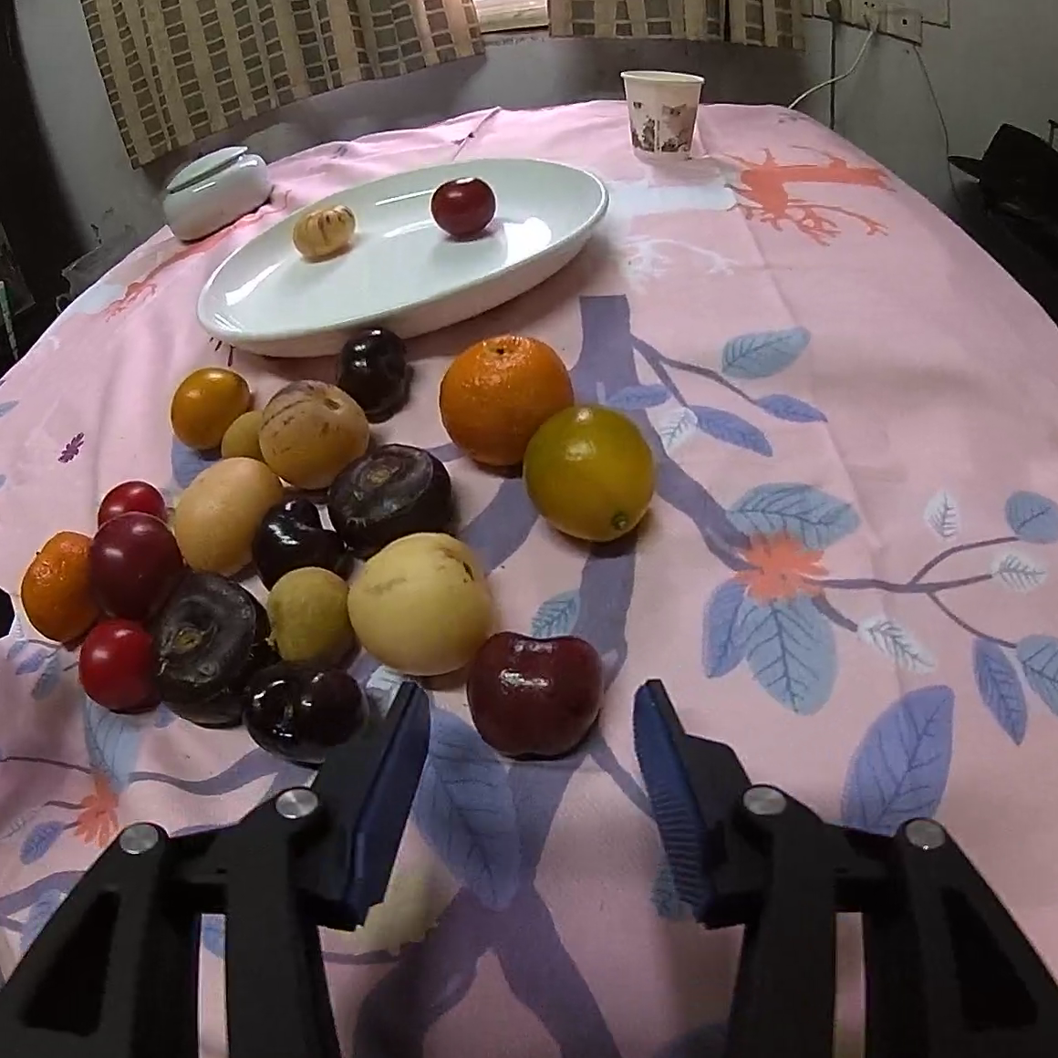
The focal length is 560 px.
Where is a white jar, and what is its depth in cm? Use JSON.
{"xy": [228, 182], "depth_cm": 46.1}
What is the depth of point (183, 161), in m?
0.97
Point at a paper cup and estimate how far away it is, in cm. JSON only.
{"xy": [664, 104], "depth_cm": 34.8}
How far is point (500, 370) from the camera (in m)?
0.17
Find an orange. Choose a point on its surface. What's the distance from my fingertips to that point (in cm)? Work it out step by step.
Where the fingertips would meet: at (537, 708), depth ≈ 12.9 cm
Orange: at (502, 388), depth ≈ 17.3 cm
Forward = object depth − fingertip depth = 17.3 − 12.9 = 4.4 cm
Right of the fingertips ≈ -1.1 cm
Down from the fingertips ≈ -8.9 cm
Straight-line distance = √(forward² + right² + down²) = √(4.4² + (-1.1)² + (-8.9)²) = 10.0 cm
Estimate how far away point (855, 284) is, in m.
0.23
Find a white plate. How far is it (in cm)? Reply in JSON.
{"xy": [405, 276], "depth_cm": 29.4}
